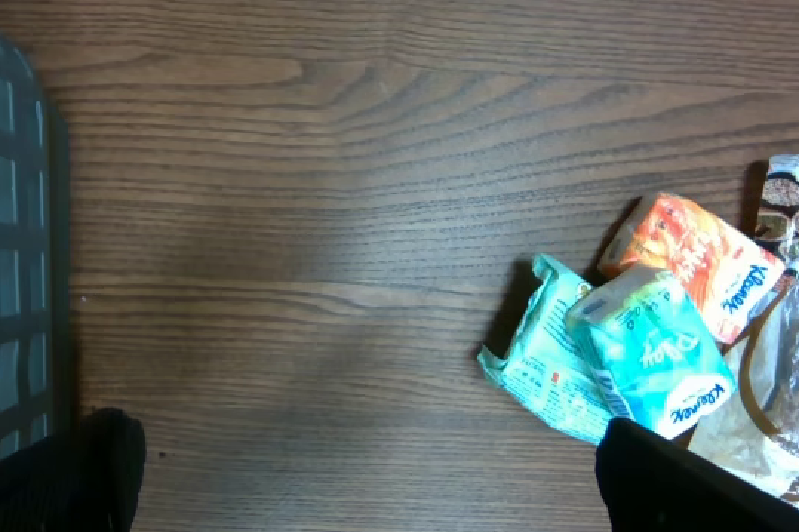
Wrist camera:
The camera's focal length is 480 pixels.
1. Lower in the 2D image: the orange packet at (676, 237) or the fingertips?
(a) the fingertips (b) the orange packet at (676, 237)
a
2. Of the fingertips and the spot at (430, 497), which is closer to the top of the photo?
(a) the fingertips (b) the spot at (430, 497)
a
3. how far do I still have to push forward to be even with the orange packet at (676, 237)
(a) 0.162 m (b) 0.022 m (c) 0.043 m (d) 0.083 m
a
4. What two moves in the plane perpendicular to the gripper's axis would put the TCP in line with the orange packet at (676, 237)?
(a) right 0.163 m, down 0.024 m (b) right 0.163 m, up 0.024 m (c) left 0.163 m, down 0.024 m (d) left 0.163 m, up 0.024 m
a
